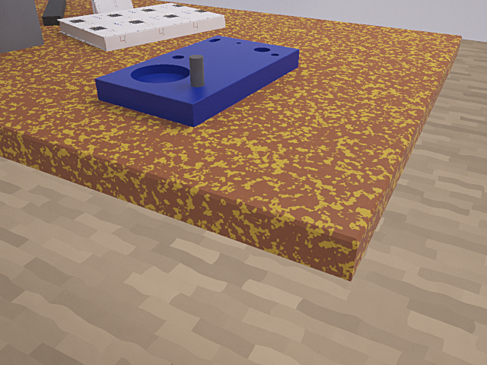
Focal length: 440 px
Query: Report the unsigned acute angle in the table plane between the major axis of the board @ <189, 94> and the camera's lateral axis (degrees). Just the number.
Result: 58
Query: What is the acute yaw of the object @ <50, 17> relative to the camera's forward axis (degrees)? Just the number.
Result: 17
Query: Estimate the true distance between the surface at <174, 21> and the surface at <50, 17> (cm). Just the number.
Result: 18.6
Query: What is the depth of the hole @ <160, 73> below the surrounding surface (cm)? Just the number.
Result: 0.8
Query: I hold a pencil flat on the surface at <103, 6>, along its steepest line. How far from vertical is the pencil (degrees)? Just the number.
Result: 11
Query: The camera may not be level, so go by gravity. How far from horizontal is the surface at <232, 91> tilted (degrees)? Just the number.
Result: 90
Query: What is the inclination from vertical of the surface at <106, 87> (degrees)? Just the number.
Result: 0
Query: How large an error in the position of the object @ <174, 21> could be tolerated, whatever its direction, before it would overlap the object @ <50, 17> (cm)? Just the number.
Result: 3.7
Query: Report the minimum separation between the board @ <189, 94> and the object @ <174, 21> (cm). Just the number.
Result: 8.9
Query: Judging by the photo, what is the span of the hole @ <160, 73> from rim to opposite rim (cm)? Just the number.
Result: 5.3
